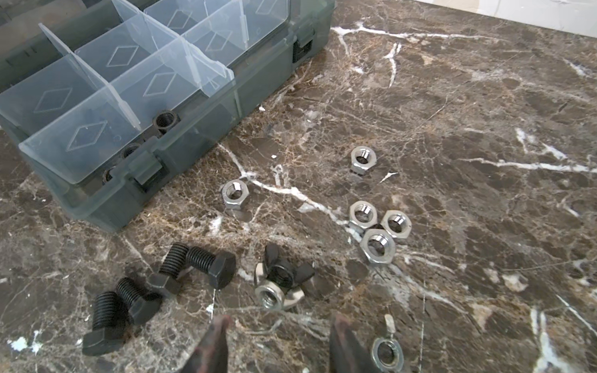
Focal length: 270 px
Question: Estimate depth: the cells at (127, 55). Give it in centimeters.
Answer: 25.4 cm.

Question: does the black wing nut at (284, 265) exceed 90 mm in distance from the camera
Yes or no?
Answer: Yes.

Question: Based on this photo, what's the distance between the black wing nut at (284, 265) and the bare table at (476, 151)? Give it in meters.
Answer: 0.201 m.

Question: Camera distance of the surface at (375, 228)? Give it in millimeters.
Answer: 214 mm.

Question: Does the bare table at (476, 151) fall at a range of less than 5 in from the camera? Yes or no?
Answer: No.

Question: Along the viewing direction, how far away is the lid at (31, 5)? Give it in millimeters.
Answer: 342 mm.

